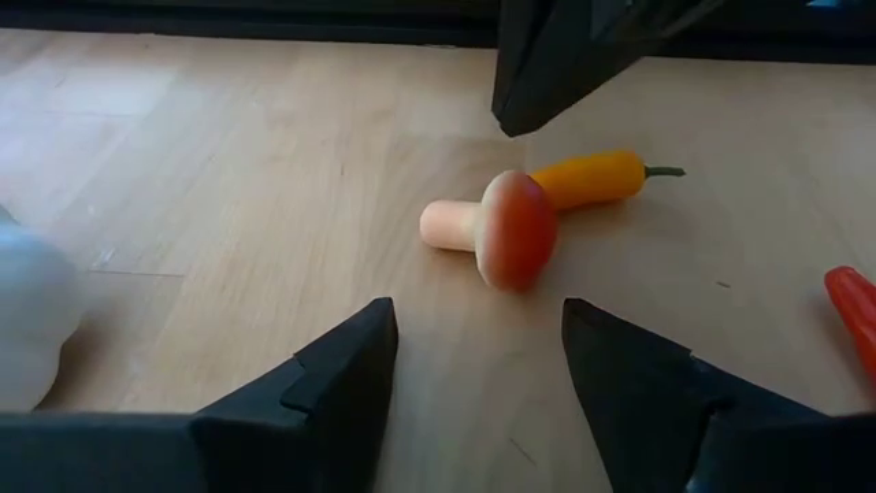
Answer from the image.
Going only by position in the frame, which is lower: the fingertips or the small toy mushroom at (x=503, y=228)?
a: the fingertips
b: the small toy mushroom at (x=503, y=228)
a
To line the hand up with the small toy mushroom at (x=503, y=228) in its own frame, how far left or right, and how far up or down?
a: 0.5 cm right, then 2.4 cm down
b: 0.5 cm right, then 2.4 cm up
b
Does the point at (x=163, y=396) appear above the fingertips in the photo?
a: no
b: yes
a
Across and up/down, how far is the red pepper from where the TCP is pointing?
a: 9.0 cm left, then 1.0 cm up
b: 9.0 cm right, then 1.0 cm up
b
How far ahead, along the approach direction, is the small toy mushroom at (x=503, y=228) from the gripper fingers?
0.5 cm
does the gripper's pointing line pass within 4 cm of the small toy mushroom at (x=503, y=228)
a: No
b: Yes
b
